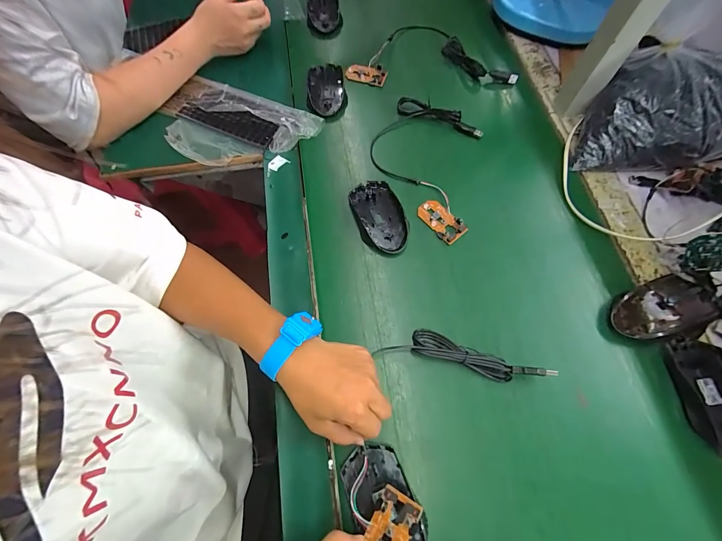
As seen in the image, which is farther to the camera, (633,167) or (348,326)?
(633,167)

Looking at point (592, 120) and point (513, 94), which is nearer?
point (592, 120)

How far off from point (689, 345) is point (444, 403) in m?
0.290

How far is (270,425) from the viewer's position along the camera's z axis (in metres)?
0.503

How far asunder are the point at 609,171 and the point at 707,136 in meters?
0.110

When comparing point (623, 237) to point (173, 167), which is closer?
point (623, 237)

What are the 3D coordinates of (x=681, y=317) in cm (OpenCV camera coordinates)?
(35.2, 5.2, 35.9)

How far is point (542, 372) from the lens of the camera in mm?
349

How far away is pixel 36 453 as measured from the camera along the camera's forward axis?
199 mm

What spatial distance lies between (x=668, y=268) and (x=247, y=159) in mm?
598

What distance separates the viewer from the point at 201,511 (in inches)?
14.92

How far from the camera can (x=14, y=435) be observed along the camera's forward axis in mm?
190

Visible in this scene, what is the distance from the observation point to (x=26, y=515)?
0.625 ft

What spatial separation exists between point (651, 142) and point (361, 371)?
1.613ft

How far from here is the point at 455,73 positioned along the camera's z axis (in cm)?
56.8

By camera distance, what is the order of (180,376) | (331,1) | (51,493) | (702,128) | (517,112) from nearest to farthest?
(51,493) < (180,376) < (702,128) < (517,112) < (331,1)

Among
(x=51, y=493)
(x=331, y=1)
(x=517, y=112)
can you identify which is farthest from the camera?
(x=331, y=1)

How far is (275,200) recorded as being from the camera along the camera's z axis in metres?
0.469

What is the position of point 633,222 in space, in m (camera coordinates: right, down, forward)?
(0.372, -0.065, 0.446)

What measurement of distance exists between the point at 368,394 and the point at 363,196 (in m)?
0.276

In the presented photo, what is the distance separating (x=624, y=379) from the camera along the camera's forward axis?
15.00 inches

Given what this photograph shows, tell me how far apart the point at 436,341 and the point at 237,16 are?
0.588 m

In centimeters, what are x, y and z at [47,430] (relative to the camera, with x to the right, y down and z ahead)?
(-19.7, 10.1, 20.5)
